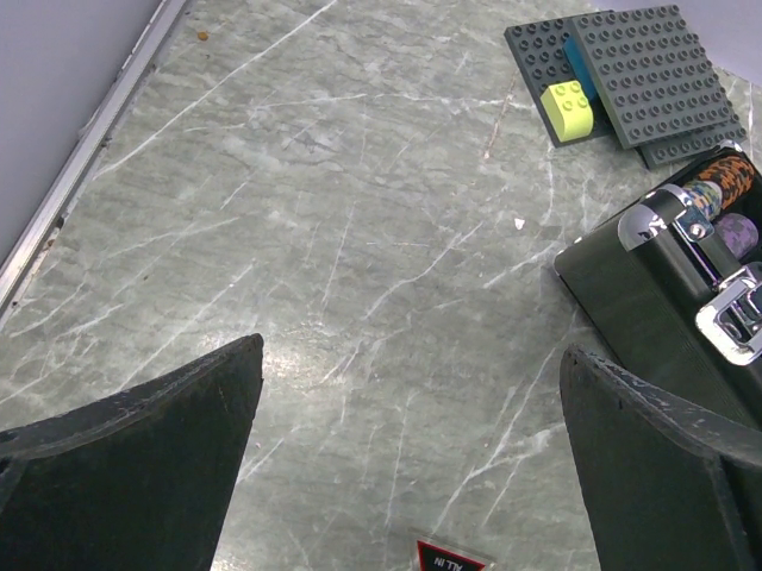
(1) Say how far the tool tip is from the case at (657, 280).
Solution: approx. 4.9 inches
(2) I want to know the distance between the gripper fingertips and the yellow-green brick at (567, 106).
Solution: approx. 14.9 inches
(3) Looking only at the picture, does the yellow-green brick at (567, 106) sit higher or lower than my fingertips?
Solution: higher
